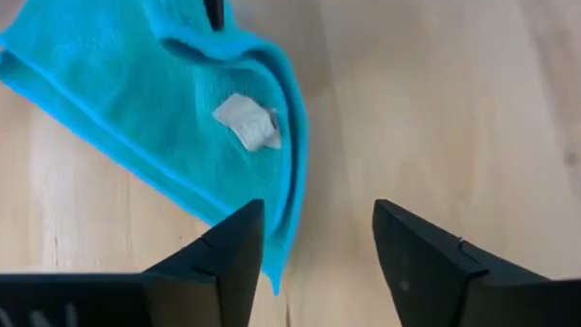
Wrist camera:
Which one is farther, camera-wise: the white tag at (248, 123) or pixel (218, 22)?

My answer is the white tag at (248, 123).

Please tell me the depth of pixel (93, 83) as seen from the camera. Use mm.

About 217mm.

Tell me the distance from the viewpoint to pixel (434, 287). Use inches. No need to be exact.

About 3in from the camera.

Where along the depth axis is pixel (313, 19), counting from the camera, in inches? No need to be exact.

Around 7in.

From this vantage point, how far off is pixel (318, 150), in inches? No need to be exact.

It's about 7in away.

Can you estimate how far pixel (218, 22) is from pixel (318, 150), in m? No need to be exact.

Just about 0.08m.

